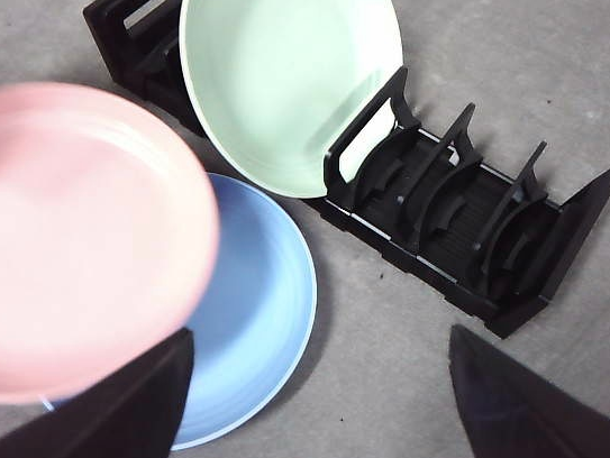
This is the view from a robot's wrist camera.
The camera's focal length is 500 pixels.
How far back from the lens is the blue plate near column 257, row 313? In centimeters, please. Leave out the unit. 36.6
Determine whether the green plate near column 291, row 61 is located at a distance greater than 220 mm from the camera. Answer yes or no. yes
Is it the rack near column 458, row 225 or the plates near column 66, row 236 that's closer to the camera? plates
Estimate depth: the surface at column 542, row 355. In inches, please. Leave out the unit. 14.1
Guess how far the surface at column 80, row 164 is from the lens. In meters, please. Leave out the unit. 0.341
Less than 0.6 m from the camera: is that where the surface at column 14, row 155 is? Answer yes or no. yes
